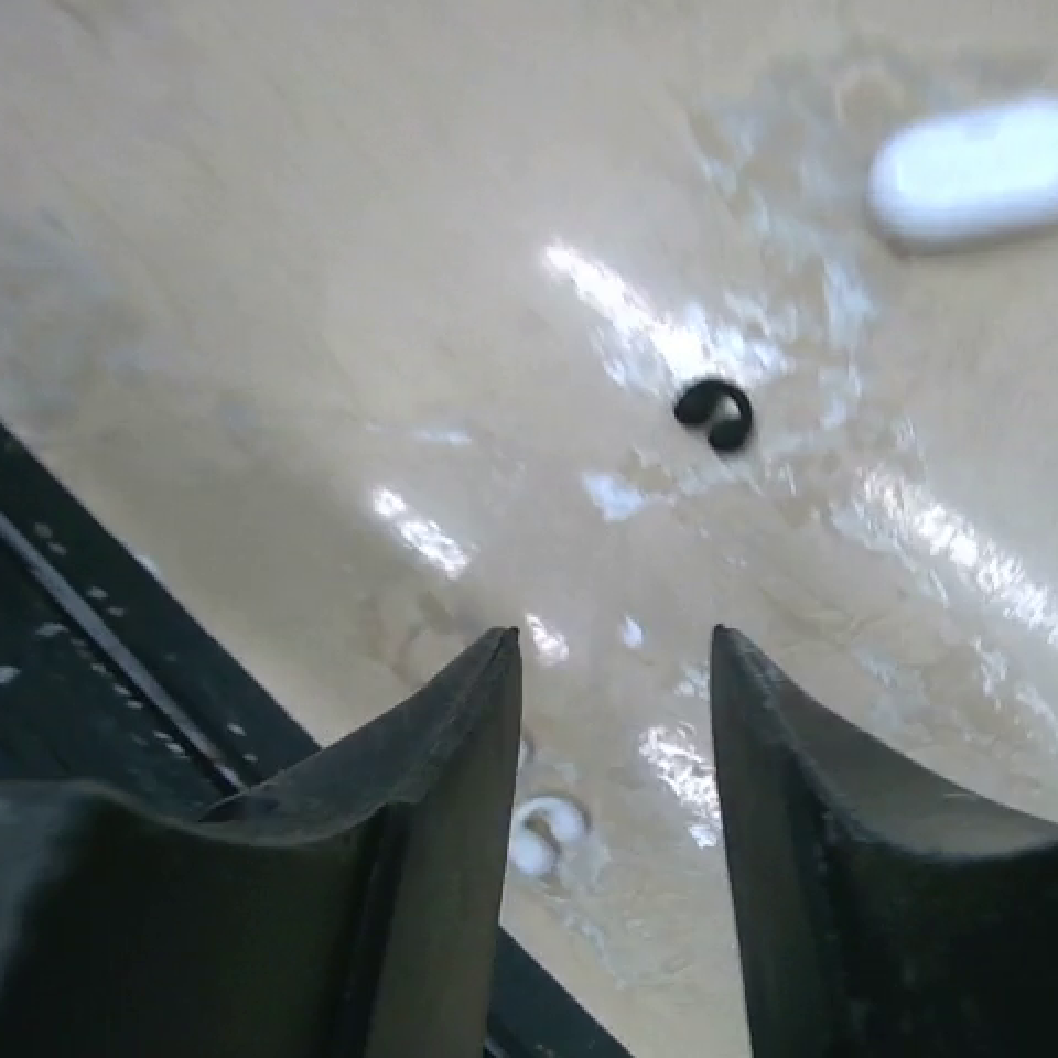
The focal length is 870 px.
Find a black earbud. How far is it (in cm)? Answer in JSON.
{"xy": [704, 397], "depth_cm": 28.9}
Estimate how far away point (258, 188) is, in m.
0.349
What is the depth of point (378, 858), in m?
0.062
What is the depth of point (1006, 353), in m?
0.271
